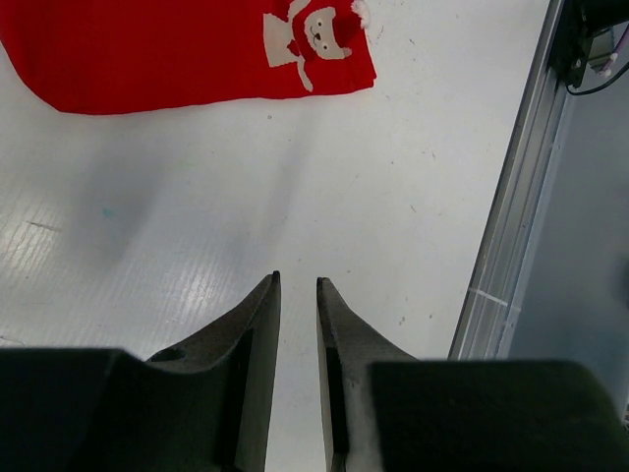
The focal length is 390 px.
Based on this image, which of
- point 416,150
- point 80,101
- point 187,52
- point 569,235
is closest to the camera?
point 80,101

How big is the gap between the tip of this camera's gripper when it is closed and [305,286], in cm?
16.3

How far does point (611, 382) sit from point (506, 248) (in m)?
0.399

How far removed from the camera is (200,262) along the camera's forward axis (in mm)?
265

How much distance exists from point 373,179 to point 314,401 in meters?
0.198

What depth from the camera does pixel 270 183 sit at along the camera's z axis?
289mm

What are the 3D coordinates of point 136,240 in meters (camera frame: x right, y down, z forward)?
(-0.112, 0.001, 0.242)

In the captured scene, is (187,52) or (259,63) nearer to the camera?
(187,52)

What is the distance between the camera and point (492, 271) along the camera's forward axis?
0.444 m

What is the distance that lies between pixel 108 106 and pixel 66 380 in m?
0.228

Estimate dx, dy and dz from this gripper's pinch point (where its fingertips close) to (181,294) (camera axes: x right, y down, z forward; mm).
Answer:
(-83, 20, 110)

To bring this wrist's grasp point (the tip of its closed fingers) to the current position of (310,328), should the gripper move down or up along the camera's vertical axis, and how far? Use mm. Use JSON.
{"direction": "down", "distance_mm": 56}

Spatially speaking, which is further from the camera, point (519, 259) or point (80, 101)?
point (519, 259)

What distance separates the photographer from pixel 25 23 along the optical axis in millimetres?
198

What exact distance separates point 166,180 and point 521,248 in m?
0.419

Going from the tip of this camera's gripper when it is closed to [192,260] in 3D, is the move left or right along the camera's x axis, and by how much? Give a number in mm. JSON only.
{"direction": "left", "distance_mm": 76}

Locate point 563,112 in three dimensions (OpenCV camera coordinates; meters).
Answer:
(0.333, -0.167, 0.505)

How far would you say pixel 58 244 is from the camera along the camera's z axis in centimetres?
22.0

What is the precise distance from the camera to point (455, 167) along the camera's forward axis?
15.75 inches

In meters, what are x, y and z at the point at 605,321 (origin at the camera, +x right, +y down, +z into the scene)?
(0.471, 0.132, 0.611)

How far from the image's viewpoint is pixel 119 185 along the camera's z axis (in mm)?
236

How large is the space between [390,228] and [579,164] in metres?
0.368

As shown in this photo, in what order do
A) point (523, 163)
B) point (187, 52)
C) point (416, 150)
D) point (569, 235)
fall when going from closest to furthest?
point (187, 52), point (416, 150), point (523, 163), point (569, 235)

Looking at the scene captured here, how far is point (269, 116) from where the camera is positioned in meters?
0.285

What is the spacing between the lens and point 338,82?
310 mm

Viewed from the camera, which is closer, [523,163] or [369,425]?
[369,425]

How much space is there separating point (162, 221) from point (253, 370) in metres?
0.194
